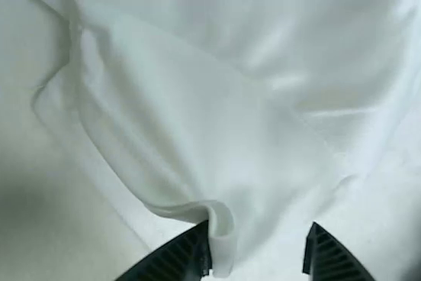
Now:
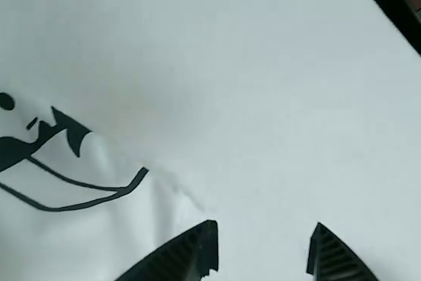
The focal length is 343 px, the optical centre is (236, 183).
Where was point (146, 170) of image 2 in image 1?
out of view
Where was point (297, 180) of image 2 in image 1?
out of view
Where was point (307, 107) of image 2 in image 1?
out of view
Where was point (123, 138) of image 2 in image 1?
out of view
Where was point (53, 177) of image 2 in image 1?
out of view
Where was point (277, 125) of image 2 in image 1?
out of view
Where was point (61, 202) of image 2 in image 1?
out of view
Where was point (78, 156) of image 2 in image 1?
out of view
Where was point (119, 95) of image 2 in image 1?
out of view
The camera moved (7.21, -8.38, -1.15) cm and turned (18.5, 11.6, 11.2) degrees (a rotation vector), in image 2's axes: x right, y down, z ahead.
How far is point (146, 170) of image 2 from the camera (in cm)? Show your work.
Same point in image 1: out of view, so can't triangulate
Estimated depth ≈ 21.2 cm
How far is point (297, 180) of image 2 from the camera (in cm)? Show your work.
Same point in image 1: out of view, so can't triangulate
Estimated depth ≈ 24.6 cm
